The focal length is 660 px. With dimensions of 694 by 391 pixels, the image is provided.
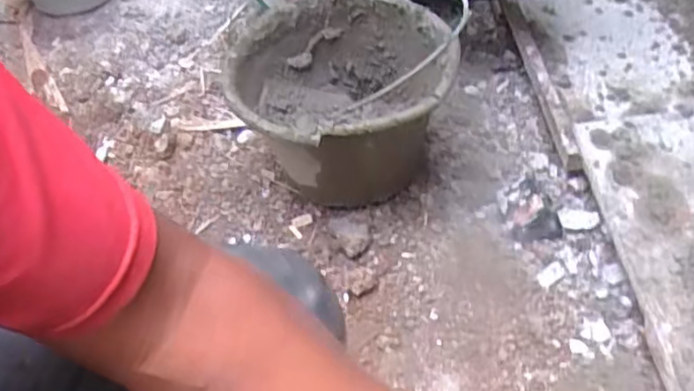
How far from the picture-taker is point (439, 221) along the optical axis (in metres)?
0.96

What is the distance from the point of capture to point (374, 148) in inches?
32.90

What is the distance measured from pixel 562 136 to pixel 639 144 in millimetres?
109

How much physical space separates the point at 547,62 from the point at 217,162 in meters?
0.58

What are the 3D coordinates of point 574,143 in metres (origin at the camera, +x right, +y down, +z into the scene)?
(0.331, -0.075, 0.947)

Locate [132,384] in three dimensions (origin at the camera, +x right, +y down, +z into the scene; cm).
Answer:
(-11.9, 10.5, 37.3)

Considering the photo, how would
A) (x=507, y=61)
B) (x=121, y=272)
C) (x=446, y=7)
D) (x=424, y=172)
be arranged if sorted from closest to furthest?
(x=121, y=272), (x=446, y=7), (x=424, y=172), (x=507, y=61)

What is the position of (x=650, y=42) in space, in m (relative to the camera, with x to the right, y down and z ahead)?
(0.531, -0.267, 1.132)

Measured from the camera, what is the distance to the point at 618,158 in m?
0.92

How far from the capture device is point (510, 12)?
116.9 centimetres

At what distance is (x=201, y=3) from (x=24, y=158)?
105.2 cm

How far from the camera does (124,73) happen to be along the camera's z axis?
1.18m

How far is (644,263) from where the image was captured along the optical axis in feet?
2.67

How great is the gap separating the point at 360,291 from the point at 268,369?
50.7 cm

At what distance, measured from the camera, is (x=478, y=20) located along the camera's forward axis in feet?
4.08

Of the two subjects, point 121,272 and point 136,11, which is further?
point 136,11

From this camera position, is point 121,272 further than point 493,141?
No

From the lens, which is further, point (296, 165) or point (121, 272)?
point (296, 165)

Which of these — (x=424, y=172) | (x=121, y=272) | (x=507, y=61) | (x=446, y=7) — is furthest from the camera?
(x=507, y=61)

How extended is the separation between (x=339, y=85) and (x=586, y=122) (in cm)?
38.5

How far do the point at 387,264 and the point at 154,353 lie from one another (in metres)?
0.56

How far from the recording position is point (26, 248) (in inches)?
11.50

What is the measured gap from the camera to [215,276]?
1.207ft
